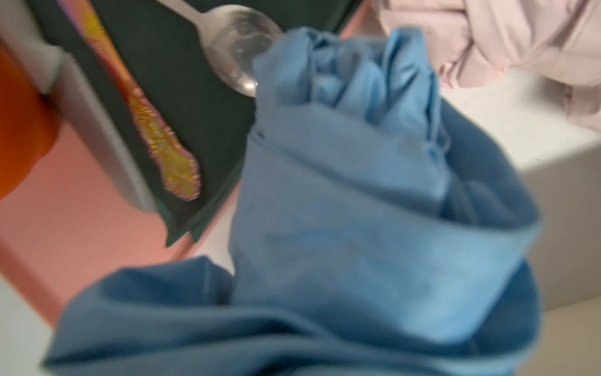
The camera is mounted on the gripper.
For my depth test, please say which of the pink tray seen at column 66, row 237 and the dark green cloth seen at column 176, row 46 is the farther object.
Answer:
The pink tray sits farther back.
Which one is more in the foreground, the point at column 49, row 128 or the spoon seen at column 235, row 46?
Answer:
Should be the spoon seen at column 235, row 46.
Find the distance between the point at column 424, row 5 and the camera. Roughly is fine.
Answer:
The point at column 424, row 5 sits about 92 mm away.
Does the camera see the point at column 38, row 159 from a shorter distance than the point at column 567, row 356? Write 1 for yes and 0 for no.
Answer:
0
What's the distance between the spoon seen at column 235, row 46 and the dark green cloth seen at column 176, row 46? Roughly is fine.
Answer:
About 37 mm.
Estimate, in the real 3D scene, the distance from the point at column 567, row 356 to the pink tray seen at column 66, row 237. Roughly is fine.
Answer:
About 298 mm apart.
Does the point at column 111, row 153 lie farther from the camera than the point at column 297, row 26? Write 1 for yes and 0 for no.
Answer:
1
